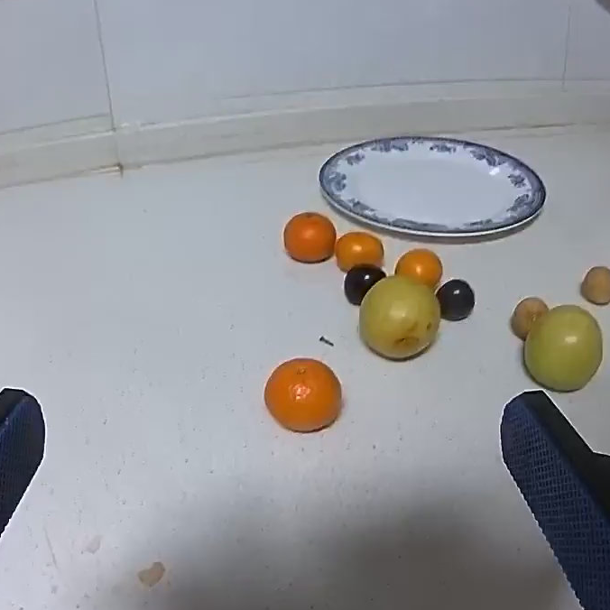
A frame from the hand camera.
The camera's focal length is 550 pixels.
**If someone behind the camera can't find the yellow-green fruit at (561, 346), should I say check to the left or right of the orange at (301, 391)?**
Right

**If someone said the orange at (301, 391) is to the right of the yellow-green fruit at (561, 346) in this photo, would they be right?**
No

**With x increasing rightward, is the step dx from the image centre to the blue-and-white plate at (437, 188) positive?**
Yes

